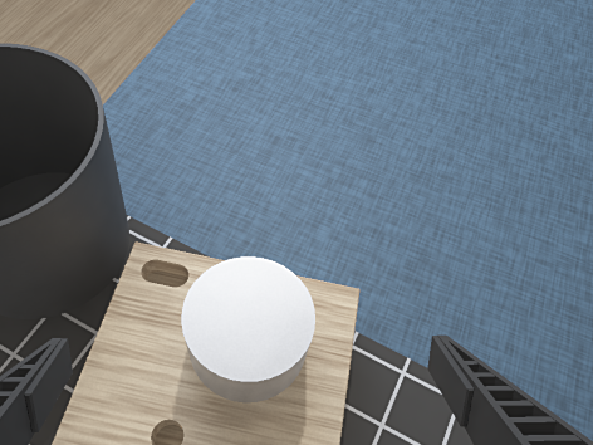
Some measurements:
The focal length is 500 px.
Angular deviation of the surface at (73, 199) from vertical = 3°
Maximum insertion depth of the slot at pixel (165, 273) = 11 millimetres
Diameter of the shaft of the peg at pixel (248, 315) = 48 millimetres
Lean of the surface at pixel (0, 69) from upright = 4°
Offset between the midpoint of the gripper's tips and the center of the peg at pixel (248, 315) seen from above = 23 millimetres
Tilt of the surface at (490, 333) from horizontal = 0°
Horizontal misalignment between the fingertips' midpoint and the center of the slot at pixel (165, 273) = 67 millimetres
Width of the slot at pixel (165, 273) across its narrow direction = 11 millimetres
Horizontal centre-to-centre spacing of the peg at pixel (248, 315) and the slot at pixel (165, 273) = 49 millimetres
